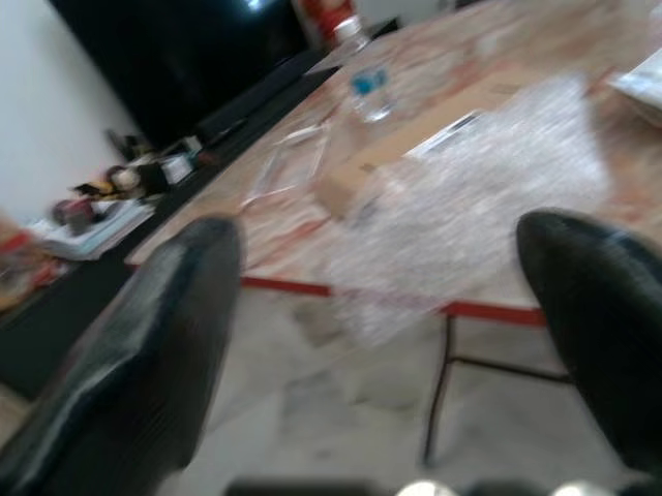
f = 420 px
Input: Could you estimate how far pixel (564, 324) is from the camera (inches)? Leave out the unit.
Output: 3.2
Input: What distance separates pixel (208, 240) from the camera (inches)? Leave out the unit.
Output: 3.1
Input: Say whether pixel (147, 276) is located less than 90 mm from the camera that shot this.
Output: Yes.
